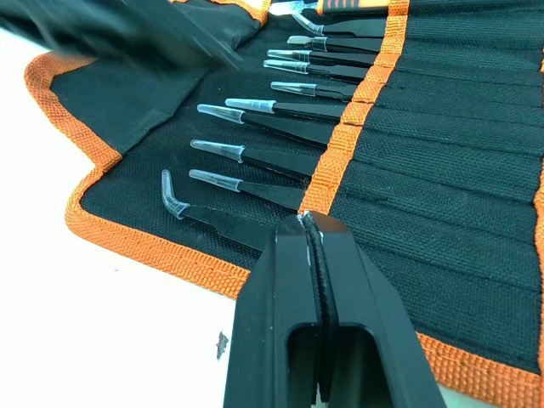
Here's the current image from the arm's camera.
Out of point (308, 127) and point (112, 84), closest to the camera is point (308, 127).
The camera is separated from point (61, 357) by 92 mm.
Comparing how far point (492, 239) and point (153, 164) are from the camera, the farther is point (153, 164).
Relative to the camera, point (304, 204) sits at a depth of 111 mm.
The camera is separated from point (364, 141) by 123 mm.
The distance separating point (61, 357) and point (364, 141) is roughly 118 mm.
